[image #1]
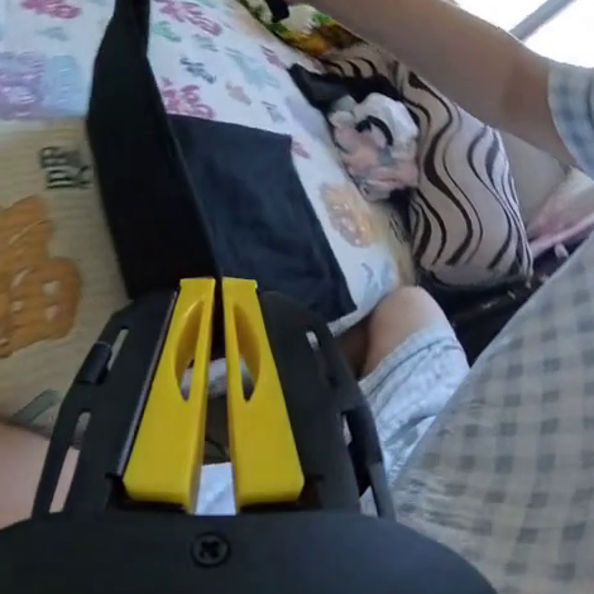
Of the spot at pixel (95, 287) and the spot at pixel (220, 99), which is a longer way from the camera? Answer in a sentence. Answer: That would be the spot at pixel (220, 99).
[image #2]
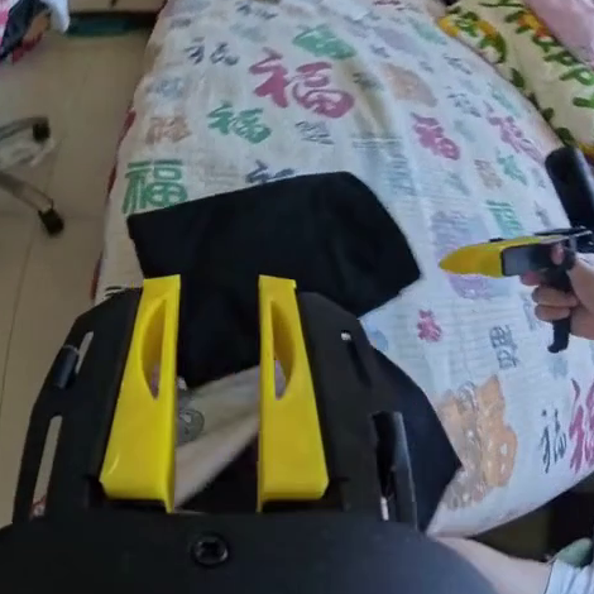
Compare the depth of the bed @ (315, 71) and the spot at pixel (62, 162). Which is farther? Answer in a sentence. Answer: I think the spot at pixel (62, 162).
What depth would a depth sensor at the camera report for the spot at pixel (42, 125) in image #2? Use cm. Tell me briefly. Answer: Close to 87.2 centimetres.
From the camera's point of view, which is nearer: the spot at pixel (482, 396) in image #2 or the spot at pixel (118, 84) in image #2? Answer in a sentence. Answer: The closer one is the spot at pixel (482, 396) in image #2.
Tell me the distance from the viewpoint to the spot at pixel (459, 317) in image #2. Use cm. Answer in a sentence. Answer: I'd estimate 54.2 centimetres.
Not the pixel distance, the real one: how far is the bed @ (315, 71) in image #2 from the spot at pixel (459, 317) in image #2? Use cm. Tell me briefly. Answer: About 59.4 centimetres apart.
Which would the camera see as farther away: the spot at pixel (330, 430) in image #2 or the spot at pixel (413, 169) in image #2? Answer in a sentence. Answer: My answer is the spot at pixel (413, 169) in image #2.
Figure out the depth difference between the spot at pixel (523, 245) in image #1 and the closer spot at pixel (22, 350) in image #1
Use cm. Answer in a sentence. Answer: That's about 62.4 centimetres.
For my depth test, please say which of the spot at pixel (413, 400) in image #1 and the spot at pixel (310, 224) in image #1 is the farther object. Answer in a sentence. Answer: The spot at pixel (310, 224) in image #1 is further away.
